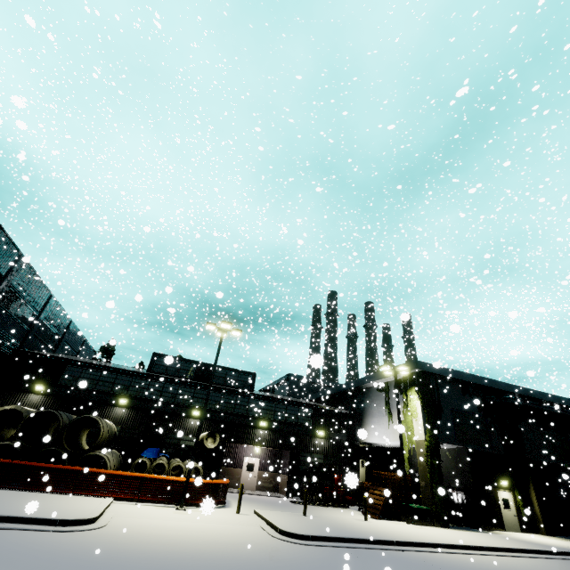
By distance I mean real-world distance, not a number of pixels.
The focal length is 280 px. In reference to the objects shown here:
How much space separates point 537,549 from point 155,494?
20.6 metres

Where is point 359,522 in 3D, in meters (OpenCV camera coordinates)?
(4.31, 13.74, 16.50)

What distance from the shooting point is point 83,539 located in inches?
357

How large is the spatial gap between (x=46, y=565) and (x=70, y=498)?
7777 millimetres

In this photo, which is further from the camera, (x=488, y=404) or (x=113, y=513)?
(x=488, y=404)

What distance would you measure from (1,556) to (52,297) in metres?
30.5

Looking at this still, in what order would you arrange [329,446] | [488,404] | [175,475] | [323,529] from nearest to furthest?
1. [323,529]
2. [175,475]
3. [488,404]
4. [329,446]

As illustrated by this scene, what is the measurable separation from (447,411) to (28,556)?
25680 millimetres

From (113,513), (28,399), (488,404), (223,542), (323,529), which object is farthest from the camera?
(488,404)

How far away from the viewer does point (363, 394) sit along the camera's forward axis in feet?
98.2

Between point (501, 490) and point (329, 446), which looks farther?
point (329, 446)

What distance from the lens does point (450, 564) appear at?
11617mm

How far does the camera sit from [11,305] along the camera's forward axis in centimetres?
2528

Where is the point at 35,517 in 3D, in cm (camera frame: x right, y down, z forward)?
(-842, 785, 960)

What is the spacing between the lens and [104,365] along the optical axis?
24062 mm

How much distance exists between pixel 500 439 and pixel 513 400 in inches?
136

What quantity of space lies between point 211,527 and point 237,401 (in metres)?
14.4

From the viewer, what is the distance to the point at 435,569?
10.7 metres

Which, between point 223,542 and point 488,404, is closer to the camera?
point 223,542

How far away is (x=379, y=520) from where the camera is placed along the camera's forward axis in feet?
59.1

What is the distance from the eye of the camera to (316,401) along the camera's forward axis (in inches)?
1553

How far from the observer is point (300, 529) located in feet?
42.3

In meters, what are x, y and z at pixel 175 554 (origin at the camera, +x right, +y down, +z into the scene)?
(-3.40, 8.32, 8.80)
